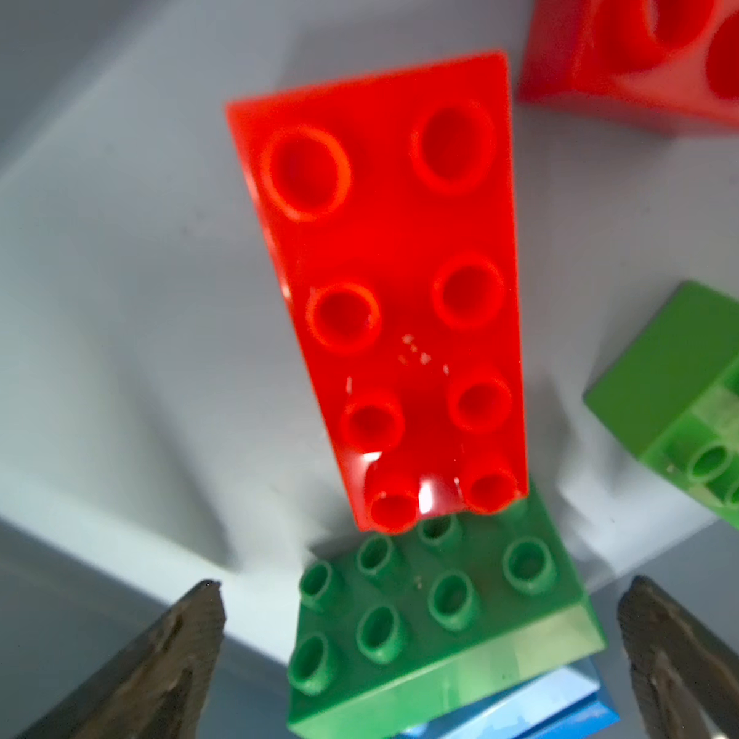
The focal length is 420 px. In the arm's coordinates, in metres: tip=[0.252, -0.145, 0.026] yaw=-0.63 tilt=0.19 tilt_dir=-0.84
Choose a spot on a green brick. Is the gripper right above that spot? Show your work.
Green brick: at (436, 640)
Spot straight below the gripper: (426, 598)
Offset right in the image ≈ 0.001 m
Offset up in the image ≈ 0.004 m
Image right, in the arm's axes = (cos(yaw), sin(yaw)) = (cos(-0.63), sin(-0.63)) = (0.808, -0.589)
Image up, in the arm's axes = (-sin(yaw), cos(yaw)) = (0.589, 0.808)
Move = offset right × image right + offset up × image up = 0.001 × (0.808, -0.589) + 0.004 × (0.589, 0.808) = (0.003, 0.003) m
Target = tip + move = (0.252, -0.145) + (0.003, 0.003) = (0.255, -0.142) m
Distance to move = √(0.003² + 0.003²) = 0.004 m
Lined up (within 0.02 m)? 0.004 < 0.02, so yes
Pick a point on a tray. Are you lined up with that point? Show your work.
Tray: at (35, 319)
Spot straight below the gripper: (426, 598)
Offset right in the image ≈ -0.062 m
Offset up in the image ≈ 0.063 m
Image right, in the arm's axes = (cos(yaw), sin(yaw)) = (cos(-0.63), sin(-0.63)) = (0.808, -0.589)
Image up, in the arm's axes = (-sin(yaw), cos(yaw)) = (0.589, 0.808)
Move = offset right × image right + offset up × image up = -0.062 × (0.808, -0.589) + 0.063 × (0.589, 0.808) = (-0.013, 0.087) m
Target = tip + move = (0.252, -0.145) + (-0.013, 0.087) = (0.239, -0.058) m
Distance to move = √((-0.013)² + 0.087²) = 0.088 m
Lined up (within 0.02 m)? 0.088 ≥ 0.02, so no
